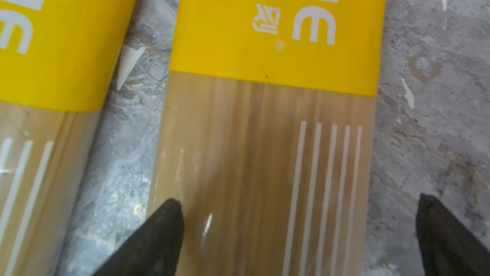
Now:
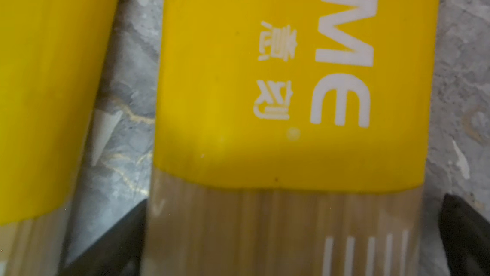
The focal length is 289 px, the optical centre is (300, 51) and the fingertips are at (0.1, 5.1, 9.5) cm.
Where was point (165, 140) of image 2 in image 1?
[186, 49]
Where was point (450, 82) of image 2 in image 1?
[400, 33]
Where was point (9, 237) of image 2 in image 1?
[57, 122]
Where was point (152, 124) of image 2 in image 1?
[168, 58]
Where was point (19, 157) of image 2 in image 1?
[72, 61]
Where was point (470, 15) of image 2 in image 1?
out of view
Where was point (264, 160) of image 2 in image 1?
[257, 62]
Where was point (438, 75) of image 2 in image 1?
[391, 27]
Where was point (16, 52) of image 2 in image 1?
out of view
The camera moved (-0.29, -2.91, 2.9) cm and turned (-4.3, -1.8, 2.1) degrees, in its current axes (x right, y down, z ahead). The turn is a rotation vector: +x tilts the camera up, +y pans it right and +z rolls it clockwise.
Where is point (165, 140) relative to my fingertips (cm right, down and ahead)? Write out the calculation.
In image 1: (186, 49)
Lens distortion: small
With the camera's turn undone = (186, 49) rotated by (4.3, 1.8, -2.1) degrees = (196, 31)
Disparity in y = 31 − 140 = -109 px
Pixels from centre = 31 − 51 = -20 px
Depth = (focal length × move down − pixels from centre × move ahead) / disparity = (289 × (-2.91) − (-20) × 2.9) / (-109) = (-840.99 − (-58)) / (-109) = -782.99 / (-109) = 7.2 cm
Right of the camera = (x − centre x) × depth / focal length = (165 − 300) × 7.2 / 289 = -3.4 cm
Down from the camera = (y − centre y) × depth / focal length = (140 − 51) × 7.2 / 289 = 2.2 cm
From the fingertips = (right, down, depth) − fingertips = (-3.4, 2.2, 7.2) − (0.1, 5.1, 9.5) = (-3.5, -2.9, -2.3) cm
If I closed now, would that point be between the fingertips? no
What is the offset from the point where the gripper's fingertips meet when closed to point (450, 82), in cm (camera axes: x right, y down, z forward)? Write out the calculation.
In image 1: (400, 33)
Lens distortion: small
With the camera's turn undone = (400, 33) rotated by (4.3, 1.8, -2.1) degrees = (410, 7)
Disparity in y = 7 − 82 = -75 px
Pixels from centre = 7 − 51 = -44 px
Depth = (focal length × move down − pixels from centre × move ahead) / disparity = (289 × (-2.91) − (-44) × 2.9) / (-75) = (-840.99 − (-127.6)) / (-75) = -713.39 / (-75) = 9.5 cm
Right of the camera = (x − centre x) × depth / focal length = (450 − 300) × 9.5 / 289 = 4.9 cm
Down from the camera = (y − centre y) × depth / focal length = (82 − 51) × 9.5 / 289 = 1.0 cm
From the fingertips = (right, down, depth) − fingertips = (4.9, 1.0, 9.5) − (0.1, 5.1, 9.5) = (4.8, -4.1, 0.0) cm
If I closed now, would that point be between the fingertips? no
